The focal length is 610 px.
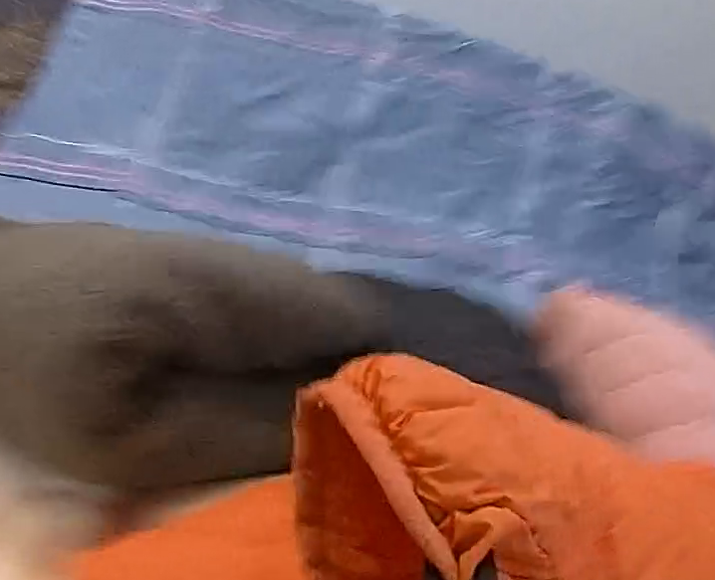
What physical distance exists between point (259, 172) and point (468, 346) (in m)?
0.582

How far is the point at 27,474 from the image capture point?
1.007 feet

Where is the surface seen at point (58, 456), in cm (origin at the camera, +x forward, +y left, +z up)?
(29.3, 16.2, -7.9)

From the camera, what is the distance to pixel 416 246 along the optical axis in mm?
952

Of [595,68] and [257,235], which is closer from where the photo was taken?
[257,235]

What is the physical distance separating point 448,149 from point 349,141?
0.545 ft

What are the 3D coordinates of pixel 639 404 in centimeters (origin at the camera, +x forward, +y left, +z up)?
(44.4, -22.2, -8.5)

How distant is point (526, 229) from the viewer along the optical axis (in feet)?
3.316

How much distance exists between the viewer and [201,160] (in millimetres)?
915

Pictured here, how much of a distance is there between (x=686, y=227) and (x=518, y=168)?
36.5 cm

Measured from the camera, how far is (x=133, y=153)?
87.7 centimetres

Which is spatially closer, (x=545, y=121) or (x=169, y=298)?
(x=169, y=298)

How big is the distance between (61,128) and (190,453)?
0.742 meters

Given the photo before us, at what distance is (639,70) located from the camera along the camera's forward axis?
3.884 feet

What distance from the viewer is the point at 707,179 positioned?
3.617ft

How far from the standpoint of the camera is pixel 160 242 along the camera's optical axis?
0.320 meters

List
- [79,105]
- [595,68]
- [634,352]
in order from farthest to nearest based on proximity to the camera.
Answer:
[595,68]
[79,105]
[634,352]

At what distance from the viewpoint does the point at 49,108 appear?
0.866 metres

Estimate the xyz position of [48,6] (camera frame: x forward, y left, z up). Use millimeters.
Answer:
(908, 555, 522)

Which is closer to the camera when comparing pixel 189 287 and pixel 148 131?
pixel 189 287

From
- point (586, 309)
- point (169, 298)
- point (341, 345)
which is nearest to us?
point (169, 298)

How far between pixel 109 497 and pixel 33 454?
2.19 inches

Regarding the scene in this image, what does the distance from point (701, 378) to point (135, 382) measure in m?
0.429
